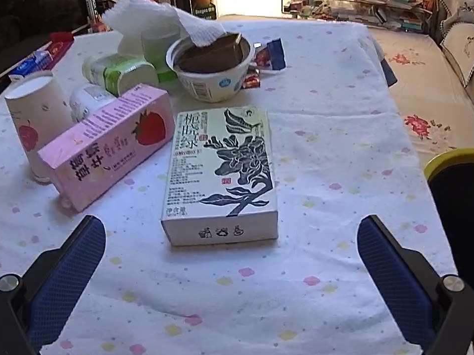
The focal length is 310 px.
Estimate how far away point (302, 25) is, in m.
0.474
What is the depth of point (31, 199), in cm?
23.6
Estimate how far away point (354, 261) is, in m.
0.175
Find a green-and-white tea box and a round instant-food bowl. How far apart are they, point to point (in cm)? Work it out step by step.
Green-and-white tea box: pixel (221, 176), depth: about 20.4 cm
Round instant-food bowl: pixel (211, 67), depth: about 29.6 cm
Offset in the image plane: about 9.4 cm
Depth offset = 29.6 - 20.4 = 9.2 cm
Distance = sqrt(offset in the image plane^2 + depth offset^2) = sqrt(9.4^2 + 9.2^2) = 13.2 cm
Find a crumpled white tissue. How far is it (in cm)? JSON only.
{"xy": [153, 18], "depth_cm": 32.5}
